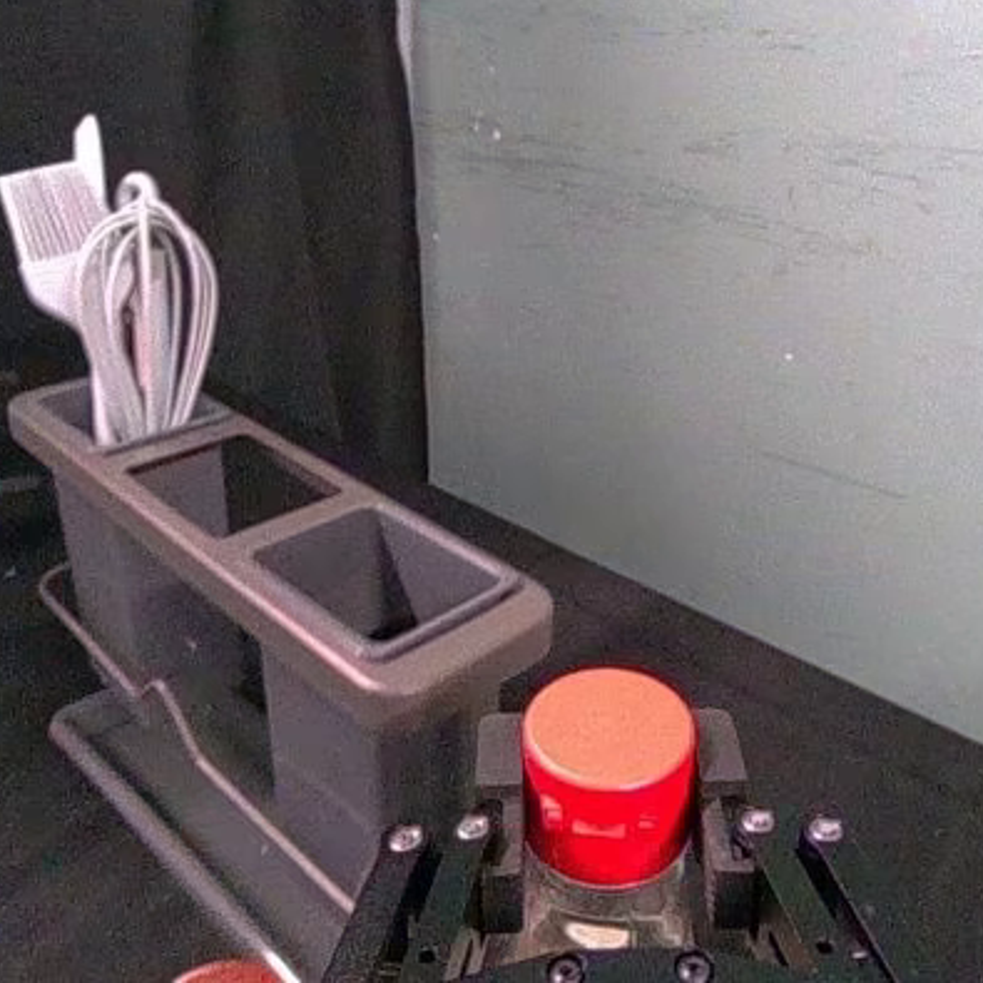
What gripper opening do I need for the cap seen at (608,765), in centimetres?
2.5 centimetres
